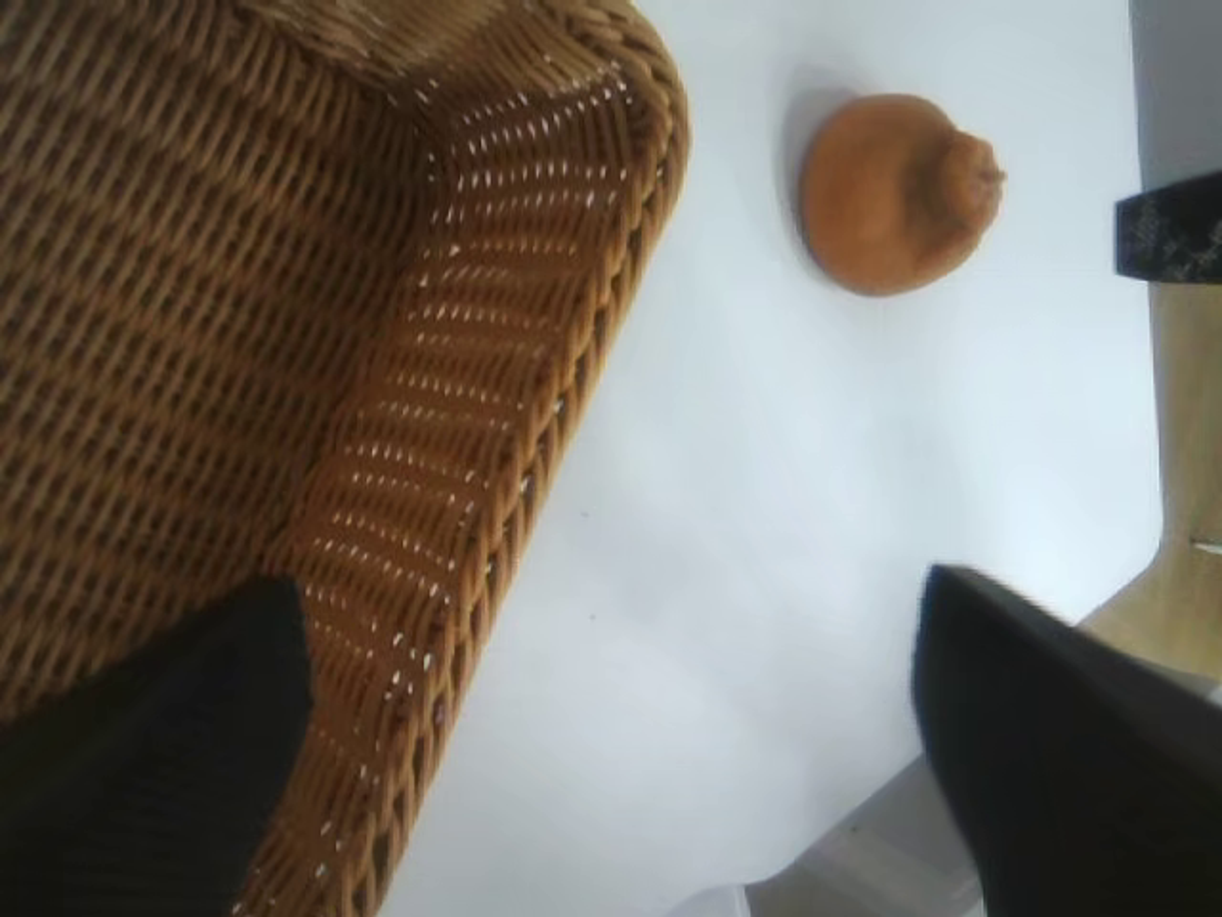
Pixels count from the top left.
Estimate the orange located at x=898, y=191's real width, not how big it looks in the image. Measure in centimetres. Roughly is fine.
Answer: 8 cm
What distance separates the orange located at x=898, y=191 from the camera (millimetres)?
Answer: 400 mm
